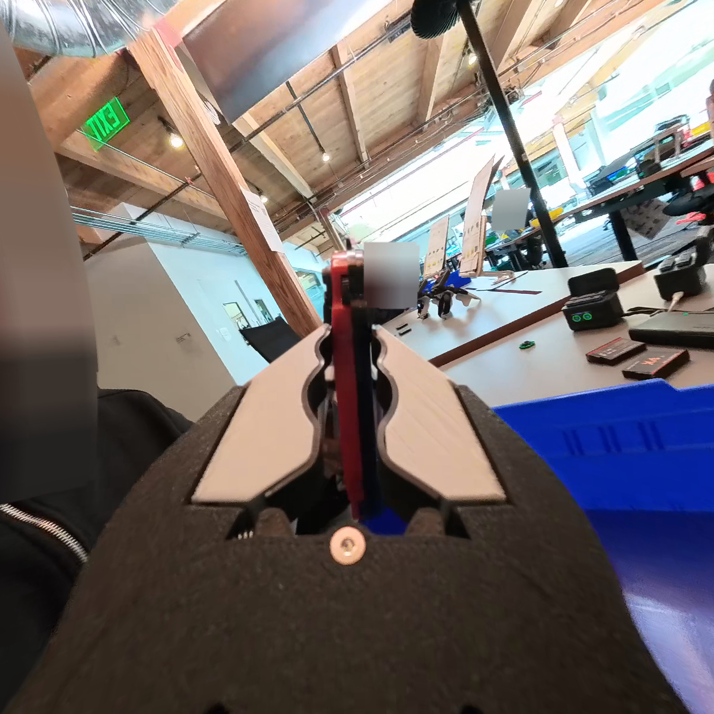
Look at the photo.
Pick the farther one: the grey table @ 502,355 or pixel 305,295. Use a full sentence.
In this photo, of the grey table @ 502,355 and pixel 305,295, the more distant one is pixel 305,295.
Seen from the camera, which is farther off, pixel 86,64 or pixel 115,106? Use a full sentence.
Seen from the camera, of pixel 86,64 and pixel 115,106 the further one is pixel 115,106.
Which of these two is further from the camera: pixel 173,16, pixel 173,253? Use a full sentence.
Of pixel 173,16 and pixel 173,253, the one sitting further away is pixel 173,253.
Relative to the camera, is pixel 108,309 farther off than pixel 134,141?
Yes.
